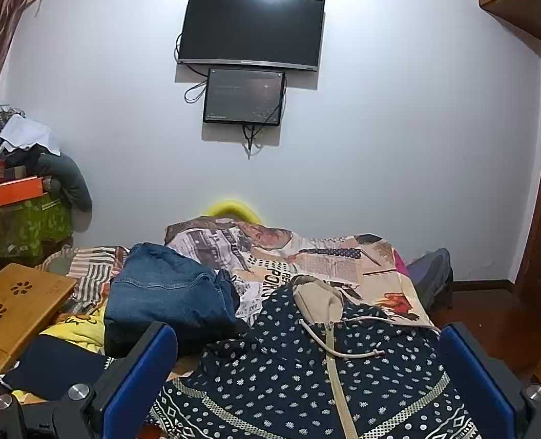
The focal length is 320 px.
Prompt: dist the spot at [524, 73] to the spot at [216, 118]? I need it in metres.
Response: around 2.11 meters

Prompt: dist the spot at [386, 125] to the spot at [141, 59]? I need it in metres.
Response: around 1.41 meters

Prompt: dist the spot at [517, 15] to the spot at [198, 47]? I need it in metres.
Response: around 2.02 meters

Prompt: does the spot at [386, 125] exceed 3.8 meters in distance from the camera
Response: no

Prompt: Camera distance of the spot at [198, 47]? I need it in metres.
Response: around 1.42 meters

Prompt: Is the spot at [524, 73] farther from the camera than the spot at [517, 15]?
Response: yes

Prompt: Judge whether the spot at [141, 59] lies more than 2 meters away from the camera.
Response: no

